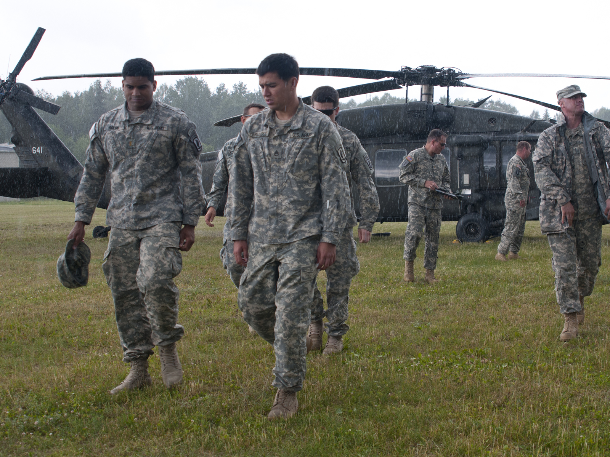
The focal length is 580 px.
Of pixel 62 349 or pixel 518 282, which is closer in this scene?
pixel 62 349

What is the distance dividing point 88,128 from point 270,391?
8078 centimetres

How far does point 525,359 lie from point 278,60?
2.73 metres

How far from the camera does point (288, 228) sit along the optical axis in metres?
3.18

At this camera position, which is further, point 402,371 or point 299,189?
point 402,371

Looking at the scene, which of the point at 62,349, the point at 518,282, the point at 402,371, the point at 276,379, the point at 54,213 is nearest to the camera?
the point at 276,379

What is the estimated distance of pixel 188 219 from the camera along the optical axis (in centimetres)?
368

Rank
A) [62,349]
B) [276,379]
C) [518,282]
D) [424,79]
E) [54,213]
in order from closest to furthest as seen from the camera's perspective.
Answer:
1. [276,379]
2. [62,349]
3. [518,282]
4. [424,79]
5. [54,213]

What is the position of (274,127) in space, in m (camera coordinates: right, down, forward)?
(-0.17, -0.57, 3.27)

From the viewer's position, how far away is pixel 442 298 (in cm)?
644

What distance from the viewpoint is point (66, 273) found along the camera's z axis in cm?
374

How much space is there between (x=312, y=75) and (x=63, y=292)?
207 inches

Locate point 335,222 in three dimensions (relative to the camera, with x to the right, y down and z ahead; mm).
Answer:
(165, -30, 3168)

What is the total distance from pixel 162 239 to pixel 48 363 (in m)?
1.63

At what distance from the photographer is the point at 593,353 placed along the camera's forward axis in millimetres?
4234

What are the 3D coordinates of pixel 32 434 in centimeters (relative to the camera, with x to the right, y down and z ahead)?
(-145, 110, 307)

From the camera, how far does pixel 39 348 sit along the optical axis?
471 centimetres

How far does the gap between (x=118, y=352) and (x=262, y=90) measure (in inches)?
99.4

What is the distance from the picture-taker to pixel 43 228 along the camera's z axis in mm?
18396

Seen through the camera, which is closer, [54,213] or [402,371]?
[402,371]

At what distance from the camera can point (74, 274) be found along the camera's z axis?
377 centimetres

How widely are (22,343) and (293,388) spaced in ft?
9.50

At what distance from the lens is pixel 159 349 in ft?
12.2
